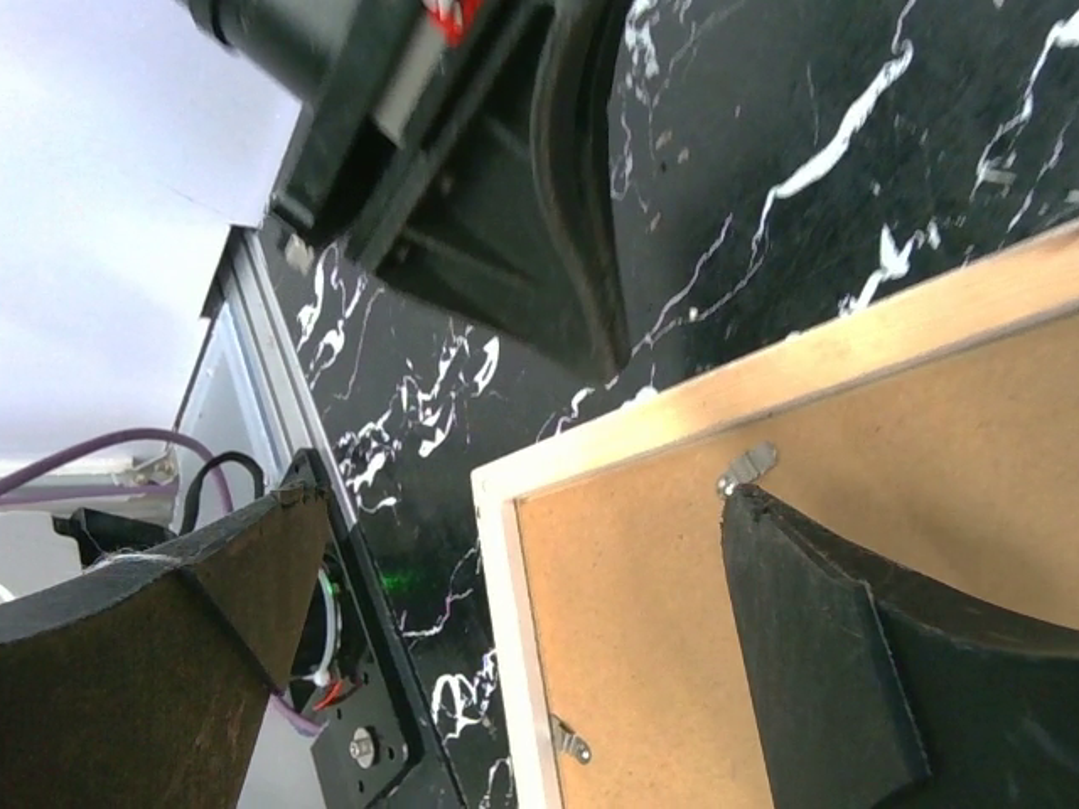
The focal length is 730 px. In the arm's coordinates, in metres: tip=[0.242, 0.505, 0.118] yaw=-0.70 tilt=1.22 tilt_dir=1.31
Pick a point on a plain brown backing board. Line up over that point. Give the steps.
Plain brown backing board: at (1044, 467)
Going straight down, the gripper lands at: (772, 501)
Gap right in the image ≈ 0.069 m
Gap up in the image ≈ 0.005 m
Image right, in the arm's axes = (cos(yaw), sin(yaw)) = (cos(-0.70), sin(-0.70)) = (0.765, -0.644)
Image up, in the arm's axes = (-sin(yaw), cos(yaw)) = (0.644, 0.765)
Move = gap right × image right + gap up × image up = 0.069 × (0.765, -0.644) + 0.005 × (0.644, 0.765) = (0.056, -0.041) m
Target = tip + move = (0.242, 0.505) + (0.056, -0.041) = (0.298, 0.464) m
Distance to move = √(0.056² + (-0.041)²) = 0.069 m
Lined up before moving (within 0.02 m)? 0.069 ≥ 0.02, so no
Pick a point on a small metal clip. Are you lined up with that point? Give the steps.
Small metal clip: at (756, 462)
Going straight down, the gripper lands at: (772, 501)
Gap right in the image ≈ 0.002 m
Gap up in the image ≈ 0.011 m
Image right, in the arm's axes = (cos(yaw), sin(yaw)) = (cos(-0.70), sin(-0.70)) = (0.765, -0.644)
Image up, in the arm's axes = (-sin(yaw), cos(yaw)) = (0.644, 0.765)
Move = gap right × image right + gap up × image up = 0.002 × (0.765, -0.644) + 0.011 × (0.644, 0.765) = (0.009, 0.007) m
Target = tip + move = (0.242, 0.505) + (0.009, 0.007) = (0.251, 0.512) m
Distance to move = √(0.009² + 0.007²) = 0.011 m
Lined up (within 0.02 m)? 0.011 < 0.02, so yes
